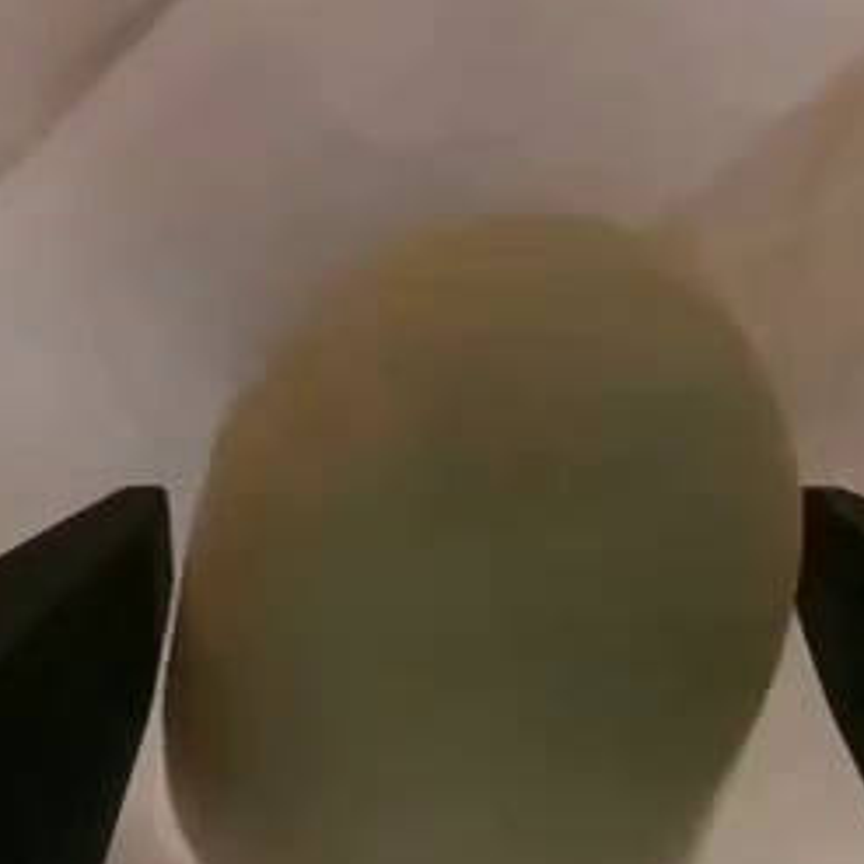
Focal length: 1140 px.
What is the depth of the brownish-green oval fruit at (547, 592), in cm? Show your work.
Physical span ≈ 5.2 cm
Opposite edges: (183, 592), (792, 592)
Span in the image = 792 - 183 = 609 px
Distance = focal length · physical span / span in the image = 1140 · 5.2 / 609 = 9.7 cm
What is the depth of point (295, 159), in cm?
11.0
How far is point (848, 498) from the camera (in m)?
0.101
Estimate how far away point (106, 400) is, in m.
0.125
